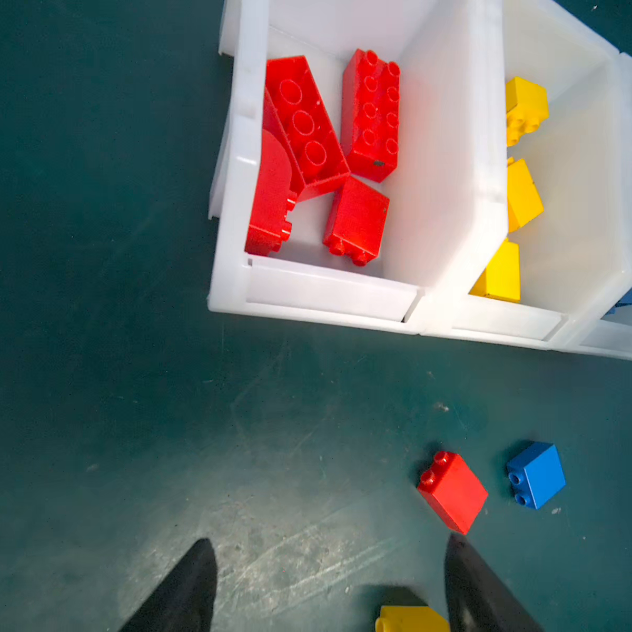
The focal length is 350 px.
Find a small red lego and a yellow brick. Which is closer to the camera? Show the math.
Small red lego: pixel (449, 485), depth ≈ 22.4 cm
Yellow brick: pixel (523, 194), depth ≈ 24.9 cm
Comparison: 22.4 < 24.9
Closer: small red lego
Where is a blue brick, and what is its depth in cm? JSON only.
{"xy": [537, 479], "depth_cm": 25.9}
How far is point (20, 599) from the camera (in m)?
0.146
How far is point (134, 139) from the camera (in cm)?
17.8
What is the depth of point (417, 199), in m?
0.202
